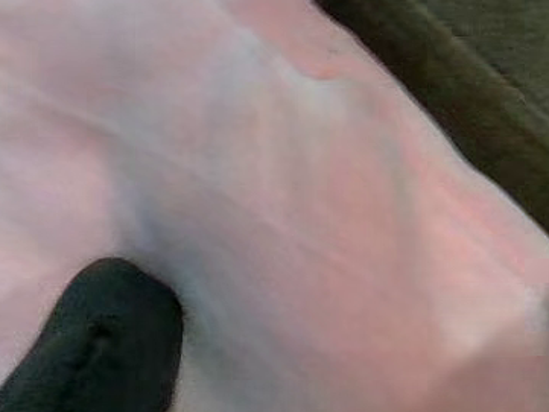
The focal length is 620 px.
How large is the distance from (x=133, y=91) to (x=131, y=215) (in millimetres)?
18

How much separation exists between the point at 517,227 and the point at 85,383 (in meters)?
0.071

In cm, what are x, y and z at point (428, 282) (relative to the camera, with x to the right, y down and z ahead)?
(2.2, 1.1, 8.8)

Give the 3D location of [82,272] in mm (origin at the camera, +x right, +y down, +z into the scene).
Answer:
(-26, 9, 88)

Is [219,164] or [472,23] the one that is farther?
[472,23]

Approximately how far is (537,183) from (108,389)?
10.9 cm

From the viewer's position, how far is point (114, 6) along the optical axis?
0.092 m

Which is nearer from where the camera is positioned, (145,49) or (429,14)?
(145,49)

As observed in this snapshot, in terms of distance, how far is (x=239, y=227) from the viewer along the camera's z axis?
0.087 metres

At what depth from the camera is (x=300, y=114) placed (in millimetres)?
87

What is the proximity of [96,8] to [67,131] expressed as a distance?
0.019 meters

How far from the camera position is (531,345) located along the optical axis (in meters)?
0.089

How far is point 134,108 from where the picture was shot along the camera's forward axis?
9.4 centimetres

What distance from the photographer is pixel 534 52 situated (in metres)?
0.130

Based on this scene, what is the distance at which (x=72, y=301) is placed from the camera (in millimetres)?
82

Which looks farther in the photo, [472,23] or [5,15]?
[472,23]

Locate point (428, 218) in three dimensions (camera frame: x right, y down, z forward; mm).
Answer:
(23, 2, 90)

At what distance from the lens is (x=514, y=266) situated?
94 mm

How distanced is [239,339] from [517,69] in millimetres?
86

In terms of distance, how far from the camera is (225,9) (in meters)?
0.092
